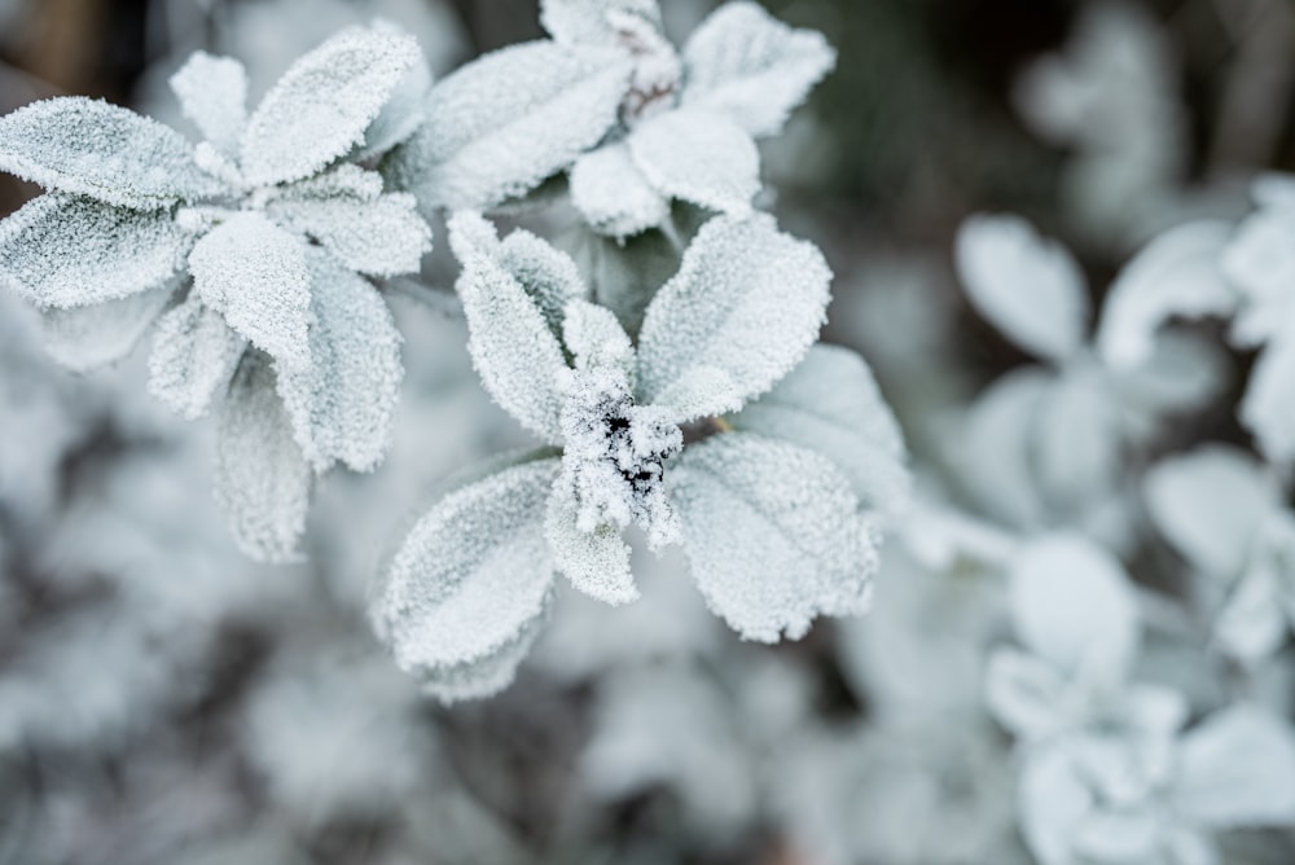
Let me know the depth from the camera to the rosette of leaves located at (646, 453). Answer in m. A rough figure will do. 0.24 m
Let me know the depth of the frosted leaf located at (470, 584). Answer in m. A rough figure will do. 0.26 m
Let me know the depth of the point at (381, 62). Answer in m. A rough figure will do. 0.25 m
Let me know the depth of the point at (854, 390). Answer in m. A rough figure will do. 0.28 m
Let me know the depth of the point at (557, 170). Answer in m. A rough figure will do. 0.27 m
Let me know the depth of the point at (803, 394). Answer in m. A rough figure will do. 0.28 m
